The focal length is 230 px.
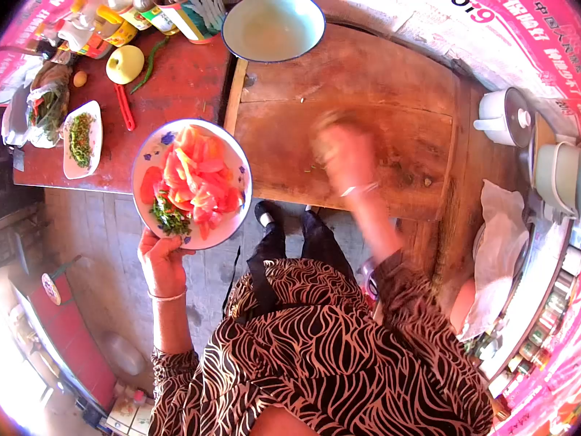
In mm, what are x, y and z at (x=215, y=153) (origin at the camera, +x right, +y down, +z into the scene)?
(-101, -86, 281)

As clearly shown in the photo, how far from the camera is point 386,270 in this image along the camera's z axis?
1.097 feet

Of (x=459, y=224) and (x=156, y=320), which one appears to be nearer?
(x=156, y=320)

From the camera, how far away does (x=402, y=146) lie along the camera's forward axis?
0.408m

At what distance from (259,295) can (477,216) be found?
672 millimetres

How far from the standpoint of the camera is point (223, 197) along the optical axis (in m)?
0.284

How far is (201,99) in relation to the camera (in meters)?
0.364

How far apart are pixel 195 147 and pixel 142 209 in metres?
0.129

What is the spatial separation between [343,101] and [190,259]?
1.304 meters

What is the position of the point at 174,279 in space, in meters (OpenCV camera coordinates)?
(-0.166, 0.088, 0.281)

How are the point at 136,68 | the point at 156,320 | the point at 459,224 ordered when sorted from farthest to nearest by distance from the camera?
the point at 459,224
the point at 136,68
the point at 156,320

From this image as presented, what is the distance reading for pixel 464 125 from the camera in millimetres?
446

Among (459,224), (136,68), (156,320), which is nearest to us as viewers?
(156,320)

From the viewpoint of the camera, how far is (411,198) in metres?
0.437

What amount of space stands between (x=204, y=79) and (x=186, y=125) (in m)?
0.174

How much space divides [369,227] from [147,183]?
1.201ft

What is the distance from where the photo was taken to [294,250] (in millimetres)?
1241

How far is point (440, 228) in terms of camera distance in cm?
51.6

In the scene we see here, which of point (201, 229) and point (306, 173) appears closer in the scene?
point (201, 229)

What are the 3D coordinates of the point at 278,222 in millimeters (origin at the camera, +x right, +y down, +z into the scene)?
(-60, 23, 1128)

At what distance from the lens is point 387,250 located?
36.0 centimetres

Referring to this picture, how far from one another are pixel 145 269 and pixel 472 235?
0.831 meters

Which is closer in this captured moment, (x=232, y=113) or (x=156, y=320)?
(x=156, y=320)
